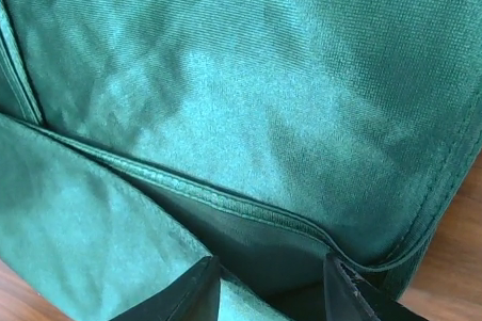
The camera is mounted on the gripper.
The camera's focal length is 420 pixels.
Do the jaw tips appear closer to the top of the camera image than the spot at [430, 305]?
yes
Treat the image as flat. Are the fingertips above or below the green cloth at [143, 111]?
below
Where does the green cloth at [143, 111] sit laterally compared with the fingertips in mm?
45 millimetres left
